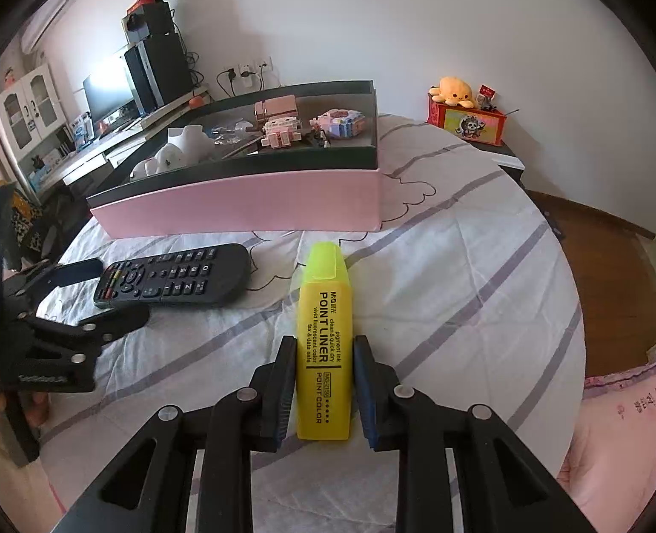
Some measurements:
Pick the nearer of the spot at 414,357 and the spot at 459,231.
The spot at 414,357

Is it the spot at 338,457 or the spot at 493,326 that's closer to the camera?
The spot at 338,457

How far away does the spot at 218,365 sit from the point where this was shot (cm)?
12.0 centimeters

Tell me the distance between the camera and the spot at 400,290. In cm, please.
13.5 centimeters

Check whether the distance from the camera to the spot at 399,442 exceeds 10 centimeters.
No

